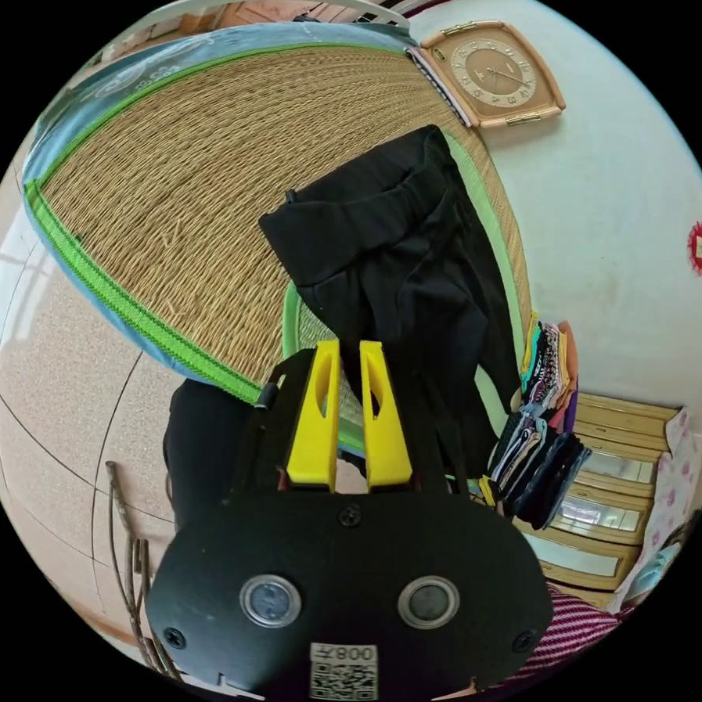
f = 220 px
Along the camera's viewing axis, the point at (337,194) is 17.1 cm out.
In camera coordinates, the point at (219,314) has a depth of 12.6 cm.
Measured from the camera, the farther of the point at (464,171) and the point at (388,249) is the point at (464,171).
Given the point at (317,193) and the point at (196,370), the farther one from the lens is the point at (317,193).
Looking through the camera, the point at (285,172) is about 14.5 cm away.
From the point at (388,249) to the point at (285,172) it is 12.0 cm.
The actual distance between the point at (337,194) and the point at (219,314) is close to 14.6 cm.
